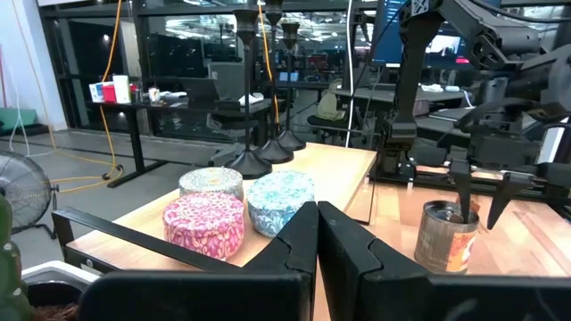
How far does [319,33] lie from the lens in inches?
133.45

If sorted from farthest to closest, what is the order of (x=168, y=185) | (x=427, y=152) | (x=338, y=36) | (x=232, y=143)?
1. (x=232, y=143)
2. (x=338, y=36)
3. (x=168, y=185)
4. (x=427, y=152)

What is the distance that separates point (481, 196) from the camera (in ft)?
2.251

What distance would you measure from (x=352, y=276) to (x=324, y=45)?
3669 mm

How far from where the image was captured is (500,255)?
478mm

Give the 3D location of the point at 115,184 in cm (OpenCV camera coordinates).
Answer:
(-155.3, 18.4, 258.0)

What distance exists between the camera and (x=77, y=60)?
3.717 metres

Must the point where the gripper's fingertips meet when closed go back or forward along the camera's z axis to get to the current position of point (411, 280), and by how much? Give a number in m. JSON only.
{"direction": "back", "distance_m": 0.070}

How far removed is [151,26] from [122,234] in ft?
13.477

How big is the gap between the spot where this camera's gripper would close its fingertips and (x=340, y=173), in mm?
313

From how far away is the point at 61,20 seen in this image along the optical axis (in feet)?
11.819

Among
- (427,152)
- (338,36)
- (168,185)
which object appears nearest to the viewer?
(427,152)

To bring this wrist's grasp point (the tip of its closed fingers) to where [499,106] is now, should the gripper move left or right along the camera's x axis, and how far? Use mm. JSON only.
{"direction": "right", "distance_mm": 272}

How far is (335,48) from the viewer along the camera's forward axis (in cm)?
340.0

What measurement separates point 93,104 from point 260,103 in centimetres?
140.2

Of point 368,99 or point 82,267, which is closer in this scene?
point 82,267

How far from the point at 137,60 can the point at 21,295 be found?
4.117 m

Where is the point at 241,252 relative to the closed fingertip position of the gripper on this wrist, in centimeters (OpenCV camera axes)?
(-4.8, 5.4, 12.7)

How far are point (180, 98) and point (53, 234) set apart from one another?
4.405ft

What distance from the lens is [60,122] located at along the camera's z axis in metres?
3.839

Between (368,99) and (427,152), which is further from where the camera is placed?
(368,99)

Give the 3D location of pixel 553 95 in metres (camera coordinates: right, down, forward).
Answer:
(0.298, -0.076, 0.321)

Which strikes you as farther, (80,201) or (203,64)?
(203,64)

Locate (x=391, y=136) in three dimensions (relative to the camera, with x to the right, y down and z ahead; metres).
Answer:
(0.248, -0.064, 0.694)

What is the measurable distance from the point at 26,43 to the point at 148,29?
4.656 ft

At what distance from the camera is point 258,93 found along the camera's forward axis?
2769 millimetres

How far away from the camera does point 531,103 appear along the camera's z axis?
35.1cm
